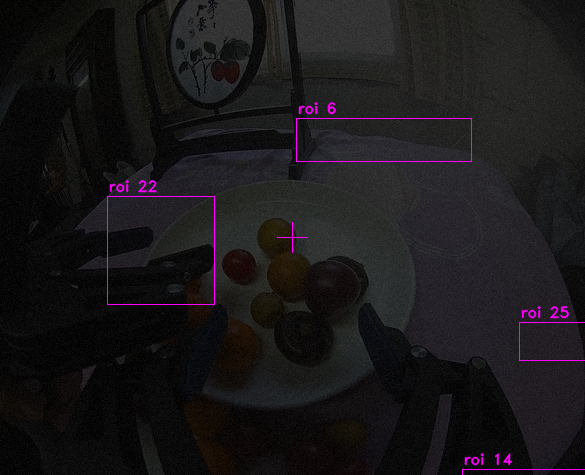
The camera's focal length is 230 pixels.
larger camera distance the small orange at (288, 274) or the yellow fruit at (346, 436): The small orange
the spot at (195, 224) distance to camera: 249 mm
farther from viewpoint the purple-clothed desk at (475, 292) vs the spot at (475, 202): The spot at (475, 202)
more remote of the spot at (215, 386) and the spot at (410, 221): The spot at (410, 221)
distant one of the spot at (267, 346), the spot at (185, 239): The spot at (185, 239)
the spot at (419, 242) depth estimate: 222 mm
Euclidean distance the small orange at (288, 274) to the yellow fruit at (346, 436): 125 mm
